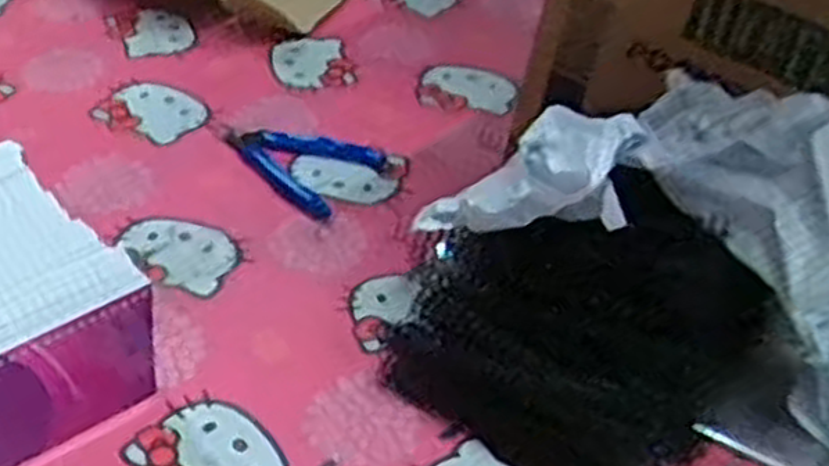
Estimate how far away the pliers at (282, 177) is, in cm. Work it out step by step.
Edges: (220, 129), (390, 168)
Actual size across the line of sight ≈ 12.9 cm
Apparent size = √((390 - 220)² + (168 - 129)²) = 174 px
Focal length ≈ 1060 px
Distance from the camera = focal length × actual size / apparent size = 1060 × 12.9 / 174 = 78.6 cm
